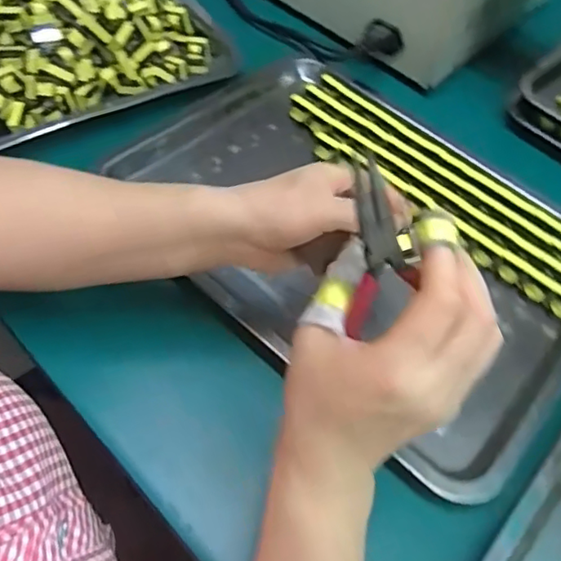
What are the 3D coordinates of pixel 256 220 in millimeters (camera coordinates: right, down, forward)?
(-14, -36, 338)

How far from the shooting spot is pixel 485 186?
1.664ft

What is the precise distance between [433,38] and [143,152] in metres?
0.356

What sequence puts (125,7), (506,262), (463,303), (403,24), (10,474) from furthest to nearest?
1. (403,24)
2. (125,7)
3. (506,262)
4. (10,474)
5. (463,303)

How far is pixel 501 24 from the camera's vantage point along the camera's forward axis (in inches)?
24.27

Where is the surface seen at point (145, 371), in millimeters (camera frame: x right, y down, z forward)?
(-95, 65, 404)

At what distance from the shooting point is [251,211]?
33.8cm

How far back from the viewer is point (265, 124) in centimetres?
54.6

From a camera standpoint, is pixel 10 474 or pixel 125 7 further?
pixel 125 7

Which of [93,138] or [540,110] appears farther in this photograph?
[540,110]

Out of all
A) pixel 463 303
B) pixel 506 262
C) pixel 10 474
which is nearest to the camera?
pixel 463 303

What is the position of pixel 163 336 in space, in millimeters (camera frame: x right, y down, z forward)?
(-84, 40, 410)

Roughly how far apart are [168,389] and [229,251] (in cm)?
11.5

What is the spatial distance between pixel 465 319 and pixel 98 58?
17.69 inches

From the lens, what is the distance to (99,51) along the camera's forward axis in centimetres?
53.5

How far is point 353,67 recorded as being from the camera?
60.6 centimetres

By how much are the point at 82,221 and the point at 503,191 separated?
1.181 ft

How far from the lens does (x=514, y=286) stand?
18.29 inches

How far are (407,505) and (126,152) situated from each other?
364 millimetres

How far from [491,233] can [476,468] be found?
20.2 cm

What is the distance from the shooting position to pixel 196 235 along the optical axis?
34.6 centimetres

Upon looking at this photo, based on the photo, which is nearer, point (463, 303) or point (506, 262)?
point (463, 303)

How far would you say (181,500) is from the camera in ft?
1.179
